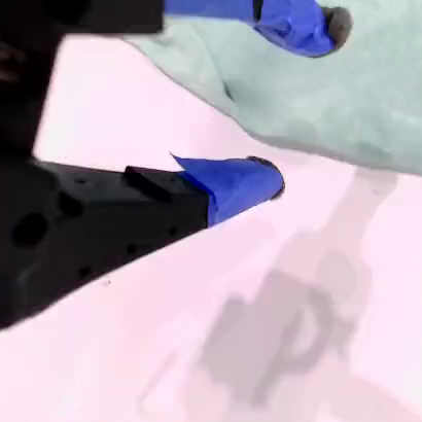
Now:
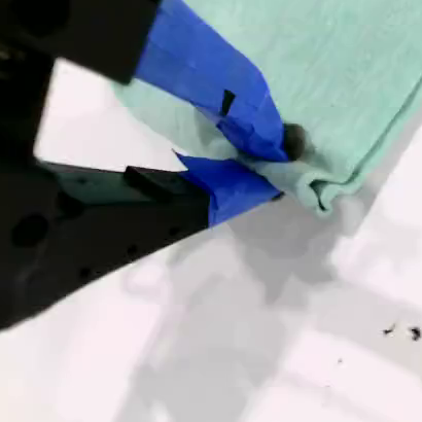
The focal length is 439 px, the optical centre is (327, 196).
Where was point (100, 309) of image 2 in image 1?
[198, 341]
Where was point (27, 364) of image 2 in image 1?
[118, 410]
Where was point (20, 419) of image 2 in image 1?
out of view
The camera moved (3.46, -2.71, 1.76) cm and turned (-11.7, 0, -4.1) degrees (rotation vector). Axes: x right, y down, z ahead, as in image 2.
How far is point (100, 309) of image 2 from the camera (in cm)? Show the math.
In image 1: (198, 341)
Lens distortion: too large to triangulate
Depth by eye ≈ 18.7 cm
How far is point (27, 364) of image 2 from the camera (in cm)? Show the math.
In image 1: (118, 410)
Lens distortion: too large to triangulate
Depth by eye ≈ 20.4 cm
